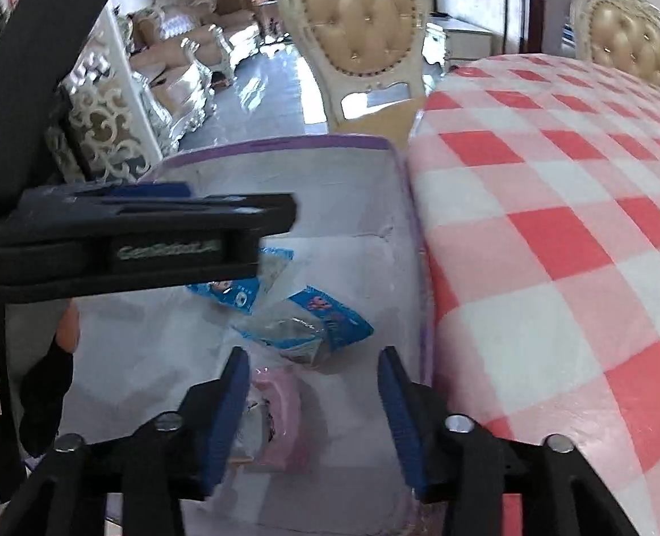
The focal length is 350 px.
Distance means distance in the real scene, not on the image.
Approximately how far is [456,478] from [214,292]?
27.5 cm

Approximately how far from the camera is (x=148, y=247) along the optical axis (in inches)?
3.43

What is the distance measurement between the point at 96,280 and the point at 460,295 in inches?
5.92

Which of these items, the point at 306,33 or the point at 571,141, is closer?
the point at 571,141

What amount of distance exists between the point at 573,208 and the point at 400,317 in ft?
0.566

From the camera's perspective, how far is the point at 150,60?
1.933 m

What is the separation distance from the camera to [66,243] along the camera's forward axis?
0.224ft

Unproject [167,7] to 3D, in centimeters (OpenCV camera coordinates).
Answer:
(-173.4, -288.9, 274.8)

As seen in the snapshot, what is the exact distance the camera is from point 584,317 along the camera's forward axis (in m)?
0.142

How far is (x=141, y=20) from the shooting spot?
7.723 ft

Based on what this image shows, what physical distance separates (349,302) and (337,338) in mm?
62

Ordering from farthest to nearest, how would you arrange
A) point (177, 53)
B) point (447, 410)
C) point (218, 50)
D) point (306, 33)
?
point (218, 50), point (177, 53), point (306, 33), point (447, 410)

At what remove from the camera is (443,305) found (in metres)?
0.162

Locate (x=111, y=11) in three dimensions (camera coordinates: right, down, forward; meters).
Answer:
(-0.934, -1.132, 0.994)

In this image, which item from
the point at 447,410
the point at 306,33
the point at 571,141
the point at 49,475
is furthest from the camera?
the point at 306,33

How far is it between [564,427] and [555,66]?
26.63 inches

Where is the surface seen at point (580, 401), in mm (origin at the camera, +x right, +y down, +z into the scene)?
(109, 57, 115)

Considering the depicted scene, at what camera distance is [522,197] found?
8.19 inches

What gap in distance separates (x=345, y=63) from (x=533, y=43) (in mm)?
2083

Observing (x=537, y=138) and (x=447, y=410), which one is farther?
(x=537, y=138)

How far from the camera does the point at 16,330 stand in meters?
0.070

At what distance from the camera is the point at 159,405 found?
0.259 metres
